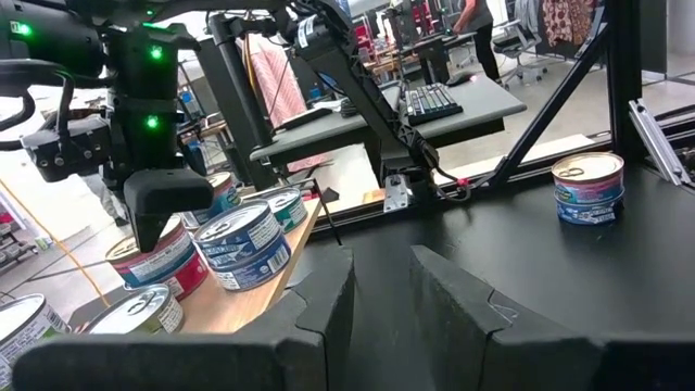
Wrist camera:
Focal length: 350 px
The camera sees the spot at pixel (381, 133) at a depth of 605 mm.
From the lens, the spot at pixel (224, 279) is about 360 mm away.
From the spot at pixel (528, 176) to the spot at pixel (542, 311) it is 326 mm.
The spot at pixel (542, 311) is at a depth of 392 mm.
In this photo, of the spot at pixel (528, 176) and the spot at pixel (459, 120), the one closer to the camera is the spot at pixel (528, 176).
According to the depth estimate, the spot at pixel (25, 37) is 234 mm from the camera.
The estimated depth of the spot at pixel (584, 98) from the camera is 3014 mm.
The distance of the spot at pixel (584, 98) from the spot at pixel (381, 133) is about 3205 mm.
